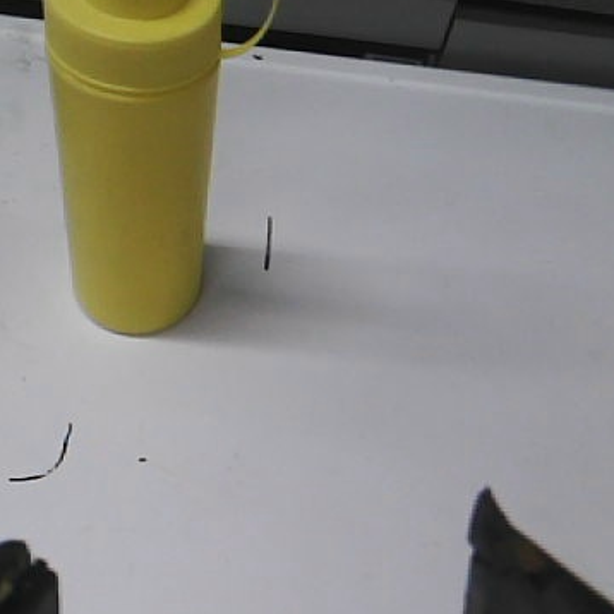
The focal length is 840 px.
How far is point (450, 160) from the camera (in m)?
0.497
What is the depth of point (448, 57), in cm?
54.8
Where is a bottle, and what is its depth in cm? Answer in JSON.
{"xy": [132, 36], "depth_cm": 27.3}
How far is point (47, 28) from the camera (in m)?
0.284
